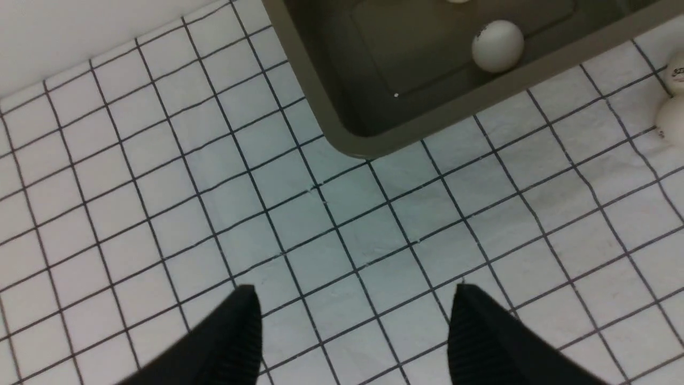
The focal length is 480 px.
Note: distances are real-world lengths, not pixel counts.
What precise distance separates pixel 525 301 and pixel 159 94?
35.9 cm

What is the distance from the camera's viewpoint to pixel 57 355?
39.5 cm

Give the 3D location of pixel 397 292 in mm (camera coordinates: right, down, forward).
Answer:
(42, 74, 379)

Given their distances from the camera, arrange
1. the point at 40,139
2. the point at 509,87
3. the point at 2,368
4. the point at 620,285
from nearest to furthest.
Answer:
the point at 509,87 < the point at 620,285 < the point at 2,368 < the point at 40,139

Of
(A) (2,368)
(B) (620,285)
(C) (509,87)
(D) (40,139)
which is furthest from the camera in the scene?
(D) (40,139)

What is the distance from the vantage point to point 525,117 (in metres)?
0.41

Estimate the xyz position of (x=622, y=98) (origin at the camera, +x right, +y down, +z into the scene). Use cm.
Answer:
(23.0, -8.3, 40.1)

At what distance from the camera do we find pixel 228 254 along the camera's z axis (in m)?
0.40

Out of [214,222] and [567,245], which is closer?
[567,245]

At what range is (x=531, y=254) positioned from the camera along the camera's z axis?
37.7 centimetres

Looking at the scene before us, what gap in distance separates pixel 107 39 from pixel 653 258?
0.50m

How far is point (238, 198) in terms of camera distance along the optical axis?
0.41 meters

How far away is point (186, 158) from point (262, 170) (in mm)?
70

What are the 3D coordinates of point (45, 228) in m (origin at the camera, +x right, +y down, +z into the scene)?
(-0.260, 0.026, 0.423)

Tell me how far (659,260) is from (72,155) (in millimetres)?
496

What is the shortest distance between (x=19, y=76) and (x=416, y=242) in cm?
38.6

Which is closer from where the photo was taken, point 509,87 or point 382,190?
point 509,87

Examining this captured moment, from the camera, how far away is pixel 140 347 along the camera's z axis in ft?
1.28

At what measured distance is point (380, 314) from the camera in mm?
376

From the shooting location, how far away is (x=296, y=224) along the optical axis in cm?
40.0

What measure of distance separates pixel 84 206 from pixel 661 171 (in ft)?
1.58

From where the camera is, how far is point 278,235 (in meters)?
0.40

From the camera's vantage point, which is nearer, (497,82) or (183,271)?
(497,82)
